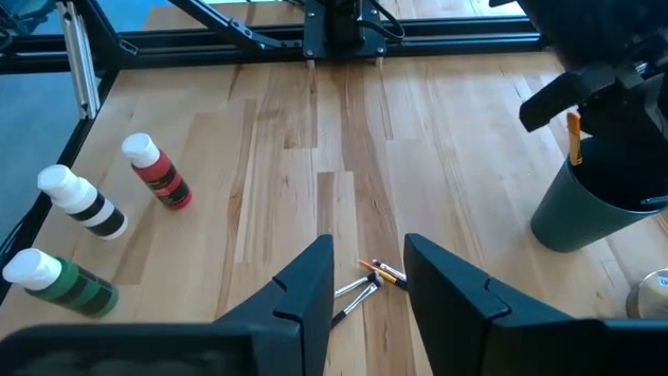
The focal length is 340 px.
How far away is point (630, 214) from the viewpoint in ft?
0.849

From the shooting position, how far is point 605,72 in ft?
0.704

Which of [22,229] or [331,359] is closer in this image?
[331,359]

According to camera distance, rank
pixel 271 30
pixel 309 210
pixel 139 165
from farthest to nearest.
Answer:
pixel 271 30 > pixel 309 210 > pixel 139 165

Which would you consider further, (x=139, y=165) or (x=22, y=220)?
(x=22, y=220)

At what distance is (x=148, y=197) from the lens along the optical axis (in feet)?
1.351

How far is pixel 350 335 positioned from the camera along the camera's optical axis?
1.042 ft

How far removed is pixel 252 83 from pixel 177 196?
22.2 centimetres

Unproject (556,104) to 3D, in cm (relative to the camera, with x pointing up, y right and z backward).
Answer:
(5.5, 14.7, -22.1)

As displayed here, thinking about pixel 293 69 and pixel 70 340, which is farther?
pixel 293 69

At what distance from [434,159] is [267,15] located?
41.6 centimetres

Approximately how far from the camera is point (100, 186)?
42.4 centimetres

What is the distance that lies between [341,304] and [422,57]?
0.405 meters

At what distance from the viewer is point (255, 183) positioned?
1.368 feet

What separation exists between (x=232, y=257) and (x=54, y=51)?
49.9cm

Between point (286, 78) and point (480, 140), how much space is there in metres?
0.295

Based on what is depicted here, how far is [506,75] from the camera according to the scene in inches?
20.10

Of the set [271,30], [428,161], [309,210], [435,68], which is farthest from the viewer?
[271,30]

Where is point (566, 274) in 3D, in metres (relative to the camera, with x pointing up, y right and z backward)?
(-0.088, 0.236, -0.339)

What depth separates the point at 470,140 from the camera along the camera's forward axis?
442 mm

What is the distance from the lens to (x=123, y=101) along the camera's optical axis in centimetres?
51.0

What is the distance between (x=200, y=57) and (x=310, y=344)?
1.870 feet

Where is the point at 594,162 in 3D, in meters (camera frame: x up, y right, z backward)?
(0.024, 0.242, -0.309)
